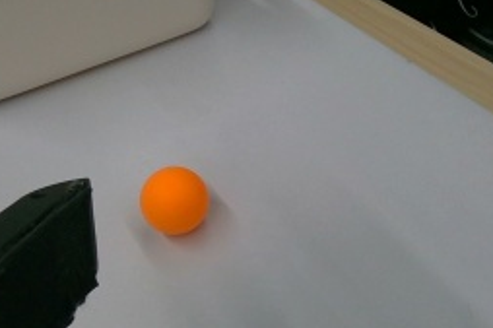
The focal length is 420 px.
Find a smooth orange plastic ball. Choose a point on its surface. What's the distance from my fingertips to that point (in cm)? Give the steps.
Where the fingertips would meet: at (290, 185), depth ≈ 11.2 cm
Smooth orange plastic ball: at (173, 191), depth ≈ 23.4 cm
Ahead = object depth - fingertip depth = 23.4 - 11.2 = 12.2 cm
Right of the fingertips ≈ -5.5 cm
Down from the fingertips ≈ 1.0 cm
Total distance = √(ahead² + right² + down²) = √(12.2² + (-5.5)² + 1.0²) = 13.4 cm
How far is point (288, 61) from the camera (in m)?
0.376
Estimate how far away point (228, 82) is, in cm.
35.3
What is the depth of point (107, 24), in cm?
33.3
